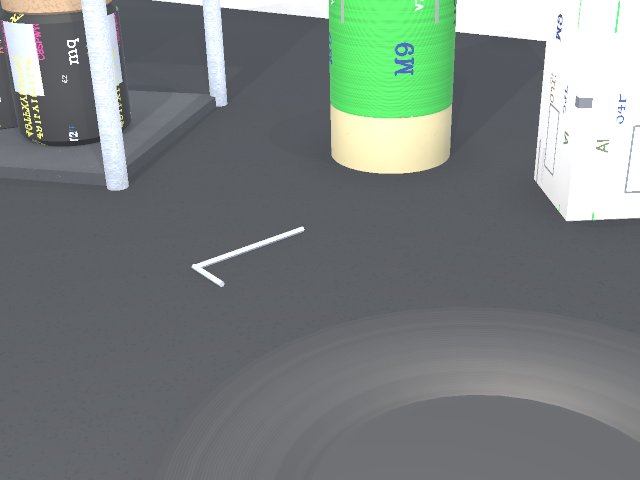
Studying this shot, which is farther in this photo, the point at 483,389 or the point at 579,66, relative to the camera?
the point at 579,66

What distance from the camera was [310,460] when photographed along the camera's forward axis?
31.9 centimetres

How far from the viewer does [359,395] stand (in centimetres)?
35.1

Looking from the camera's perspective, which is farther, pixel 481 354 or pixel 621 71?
pixel 621 71

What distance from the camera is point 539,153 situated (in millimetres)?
567

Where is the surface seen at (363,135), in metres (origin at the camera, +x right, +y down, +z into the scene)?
(0.030, -0.072, 0.593)

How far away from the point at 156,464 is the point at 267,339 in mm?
96

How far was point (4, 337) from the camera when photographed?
0.41m

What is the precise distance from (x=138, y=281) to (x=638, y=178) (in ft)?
0.97

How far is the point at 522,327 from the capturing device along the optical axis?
1.255 feet

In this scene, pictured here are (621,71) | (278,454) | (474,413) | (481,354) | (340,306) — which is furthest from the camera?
(621,71)

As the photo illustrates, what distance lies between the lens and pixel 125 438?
341 millimetres

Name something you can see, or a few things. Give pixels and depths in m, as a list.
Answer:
- hex key (238, 252): 0.487 m

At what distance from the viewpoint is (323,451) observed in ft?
1.06

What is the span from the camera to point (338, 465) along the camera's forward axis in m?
0.32

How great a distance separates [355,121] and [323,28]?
19.43 inches

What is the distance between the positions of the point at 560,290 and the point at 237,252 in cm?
17.8

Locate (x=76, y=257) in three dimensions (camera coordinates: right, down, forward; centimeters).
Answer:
(-13.9, 1.0, 49.1)
